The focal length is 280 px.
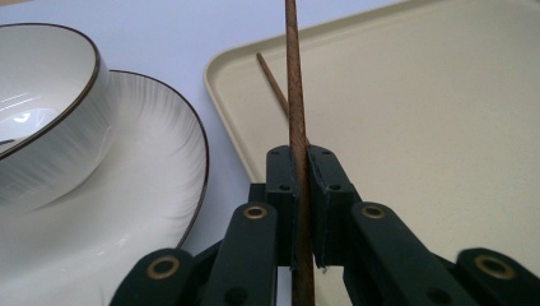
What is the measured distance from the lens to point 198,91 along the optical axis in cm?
22.7

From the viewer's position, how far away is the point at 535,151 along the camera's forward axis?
7.42 inches

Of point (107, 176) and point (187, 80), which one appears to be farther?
point (187, 80)

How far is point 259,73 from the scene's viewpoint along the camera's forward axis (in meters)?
0.24

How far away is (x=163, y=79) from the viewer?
0.771 feet

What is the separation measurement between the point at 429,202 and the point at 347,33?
17.9 cm

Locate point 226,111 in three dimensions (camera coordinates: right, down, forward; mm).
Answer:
(-32, -31, 209)

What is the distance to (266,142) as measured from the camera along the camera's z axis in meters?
0.19

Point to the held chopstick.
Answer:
[296,128]

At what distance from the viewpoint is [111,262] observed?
14.6 centimetres

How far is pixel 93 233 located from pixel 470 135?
255 millimetres

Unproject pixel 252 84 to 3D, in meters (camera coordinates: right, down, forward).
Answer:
(-0.013, -0.056, 0.228)

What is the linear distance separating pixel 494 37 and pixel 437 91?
0.359 feet

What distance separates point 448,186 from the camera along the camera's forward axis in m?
0.17

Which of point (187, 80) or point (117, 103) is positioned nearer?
point (117, 103)

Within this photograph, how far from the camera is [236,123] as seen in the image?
20.4cm

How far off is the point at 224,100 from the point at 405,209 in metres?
0.15
